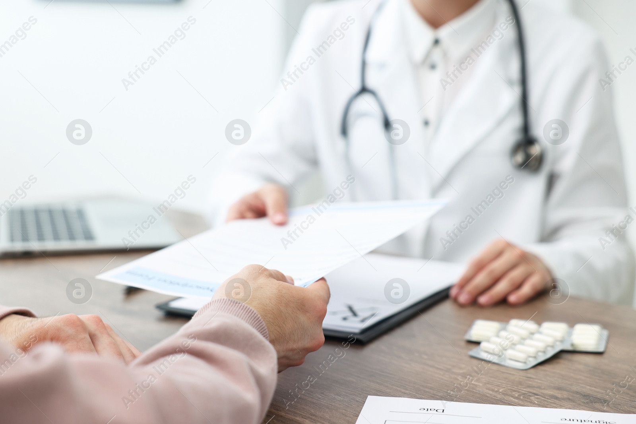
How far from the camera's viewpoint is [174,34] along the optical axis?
8.26 feet

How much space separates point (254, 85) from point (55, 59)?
37.5 inches

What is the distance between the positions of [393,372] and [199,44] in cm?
235

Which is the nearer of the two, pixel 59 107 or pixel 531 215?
pixel 531 215

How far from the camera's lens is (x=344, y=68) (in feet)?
4.42

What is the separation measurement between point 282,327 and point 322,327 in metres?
0.18

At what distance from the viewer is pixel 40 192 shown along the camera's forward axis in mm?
2561

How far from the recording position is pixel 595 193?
1125 mm

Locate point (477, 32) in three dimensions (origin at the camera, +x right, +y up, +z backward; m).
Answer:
(0.39, 0.44, -1.25)

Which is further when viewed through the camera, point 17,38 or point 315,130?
point 17,38

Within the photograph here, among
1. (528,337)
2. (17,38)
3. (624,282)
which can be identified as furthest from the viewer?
(17,38)

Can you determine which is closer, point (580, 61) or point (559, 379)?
point (559, 379)

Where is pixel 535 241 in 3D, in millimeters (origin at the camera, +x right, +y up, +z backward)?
(511, -68, -1189)

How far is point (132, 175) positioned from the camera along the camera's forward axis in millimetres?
2664

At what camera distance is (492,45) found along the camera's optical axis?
123cm

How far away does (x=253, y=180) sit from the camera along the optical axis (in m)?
1.20

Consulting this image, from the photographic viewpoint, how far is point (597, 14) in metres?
2.10

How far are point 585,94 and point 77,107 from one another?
7.34ft

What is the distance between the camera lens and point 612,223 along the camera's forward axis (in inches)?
42.5

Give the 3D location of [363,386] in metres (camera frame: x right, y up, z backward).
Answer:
(0.05, -0.18, -0.52)

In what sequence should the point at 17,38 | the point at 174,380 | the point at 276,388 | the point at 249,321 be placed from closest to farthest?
the point at 174,380, the point at 249,321, the point at 276,388, the point at 17,38

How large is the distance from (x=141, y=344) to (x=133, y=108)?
222cm

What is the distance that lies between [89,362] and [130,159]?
8.10ft
